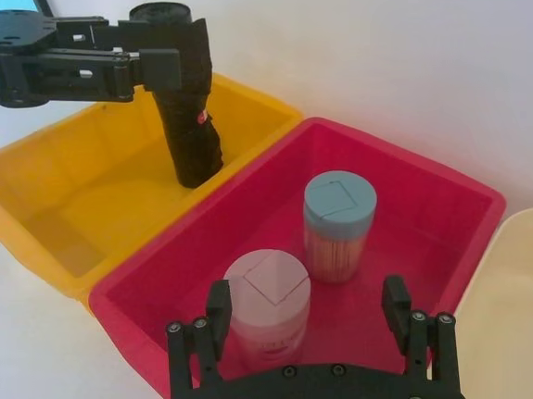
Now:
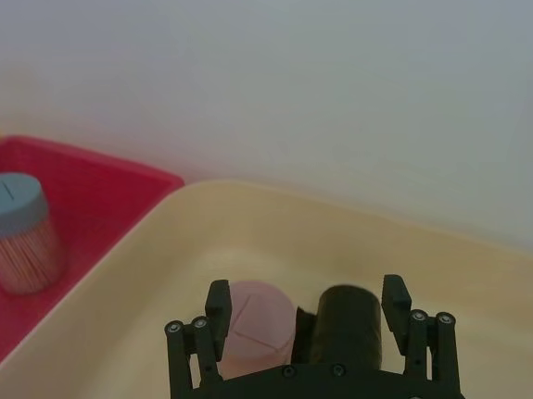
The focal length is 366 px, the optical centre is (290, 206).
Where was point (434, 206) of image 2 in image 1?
out of view
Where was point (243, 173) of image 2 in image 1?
[530, 205]
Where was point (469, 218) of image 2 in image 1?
out of view
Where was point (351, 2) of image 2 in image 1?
out of view
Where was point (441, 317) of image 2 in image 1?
on the gripper
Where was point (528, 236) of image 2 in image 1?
out of view
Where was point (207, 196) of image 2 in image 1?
[510, 237]
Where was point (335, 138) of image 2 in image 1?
out of view
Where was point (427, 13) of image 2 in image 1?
out of view
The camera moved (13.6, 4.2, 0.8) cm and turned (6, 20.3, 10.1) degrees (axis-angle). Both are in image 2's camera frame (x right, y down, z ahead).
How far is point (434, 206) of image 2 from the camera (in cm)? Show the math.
Same point in image 1: out of view, so can't triangulate
Depth ≈ 31.7 cm
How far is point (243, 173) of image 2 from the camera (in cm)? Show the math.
Same point in image 1: (530, 205)
Lens distortion: small
With the camera's turn undone = (530, 205) rotated by (-6, -20.3, -10.1) degrees = (375, 215)
Parallax in x = 375 - 243 = 132 px
Pixels from centre = 375 - 290 = 85 px
Depth = (focal length × move right - pixels from centre × move ahead) / parallax = (366 × 13.6 - 85 × 0.8) / 132 = (4977.6 - 68) / 132 = 4909.6 / 132 = 37.2 cm
